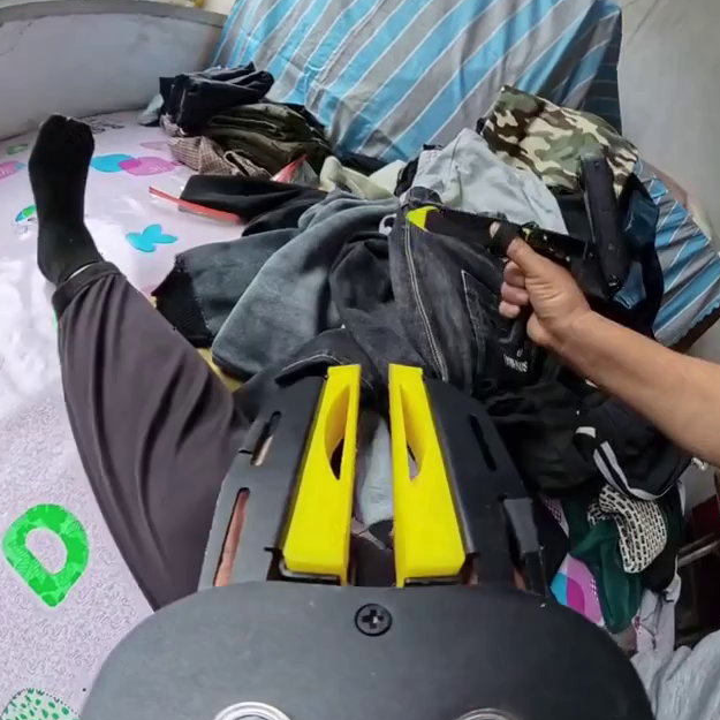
- the surface at (209,139) camera distance: 45.9 centimetres
- the surface at (455,127) ↔ the surface at (326,161) distance: 27.1 centimetres
- the surface at (455,127) compared to the surface at (153,297), nearer: the surface at (153,297)
- est. distance the surface at (221,395) to the surface at (209,139): 52.6 centimetres
- closer one (the surface at (307,500), the surface at (326,161)): the surface at (307,500)
- the surface at (221,395) z-depth: 17.9 centimetres
